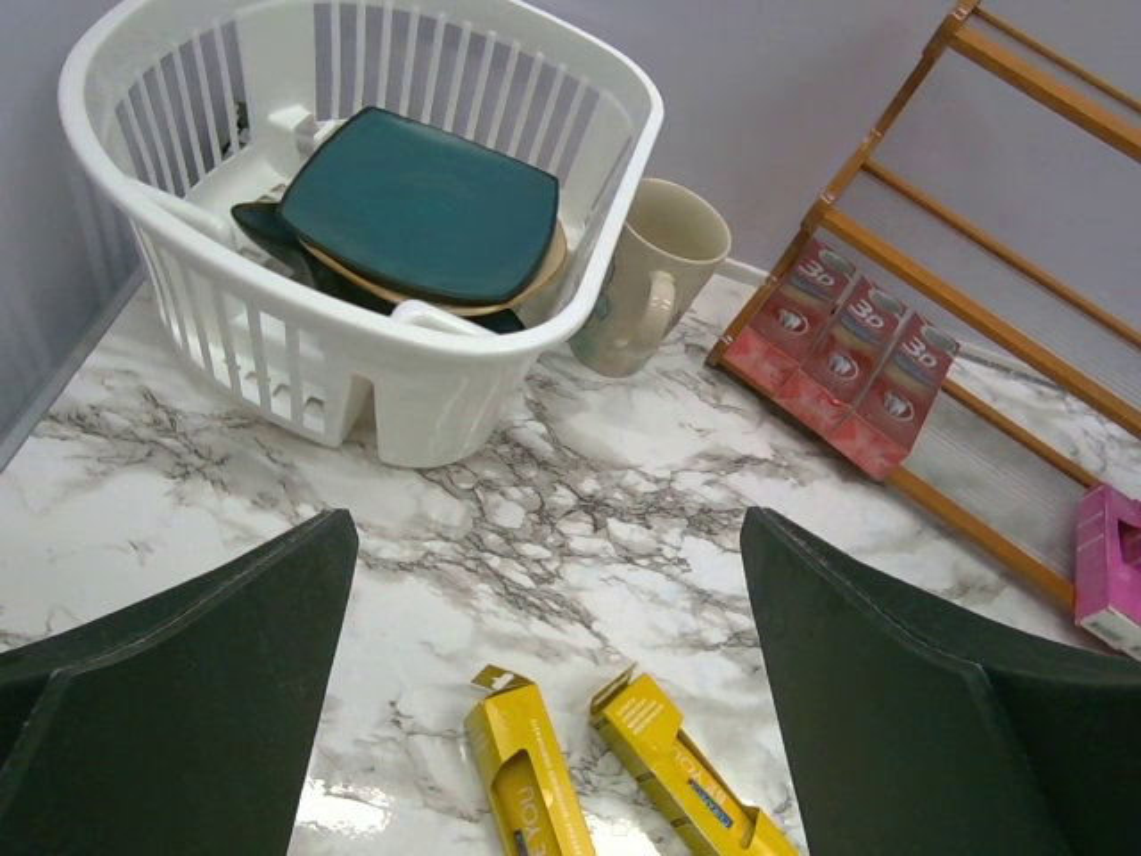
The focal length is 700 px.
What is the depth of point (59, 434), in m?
0.419
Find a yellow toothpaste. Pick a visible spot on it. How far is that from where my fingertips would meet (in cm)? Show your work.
Where the fingertips would meet: at (545, 524), depth ~ 14.9 cm
Yellow toothpaste: at (635, 717), depth ~ 39.3 cm
Ahead = object depth - fingertip depth = 39.3 - 14.9 = 24.4 cm
Right of the fingertips ~ 4.0 cm
Down from the fingertips ~ 14.0 cm
Total distance = sqrt(ahead**2 + right**2 + down**2) = sqrt(24.4**2 + 4.0**2 + 14.0**2) = 28.4 cm
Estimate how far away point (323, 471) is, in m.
0.459
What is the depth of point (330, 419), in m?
0.426
